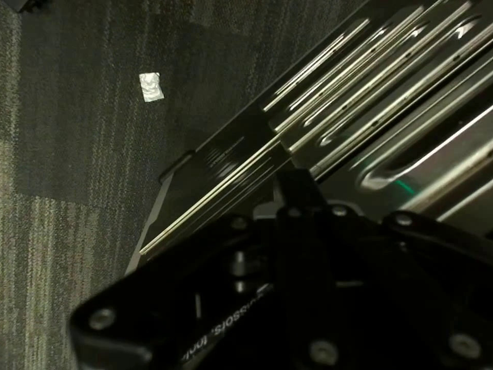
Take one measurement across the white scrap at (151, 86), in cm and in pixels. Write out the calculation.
True size ≈ 7.6 cm
Opposite edges: (148, 72), (154, 101)
Size in the image = √((154 - 148)² + (101 - 72)²) = 30 px
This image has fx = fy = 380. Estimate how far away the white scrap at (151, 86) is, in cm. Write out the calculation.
Depth = focal length × true size / size in the image = 380 × 7.6 / 30 = 96.3 cm
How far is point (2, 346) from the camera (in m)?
1.28
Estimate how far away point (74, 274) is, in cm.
119.1
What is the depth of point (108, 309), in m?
0.09
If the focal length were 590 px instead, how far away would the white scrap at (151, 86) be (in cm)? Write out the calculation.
Depth = focal length × true size / size in the image = 590 × 7.6 / 30 = 149.5 cm
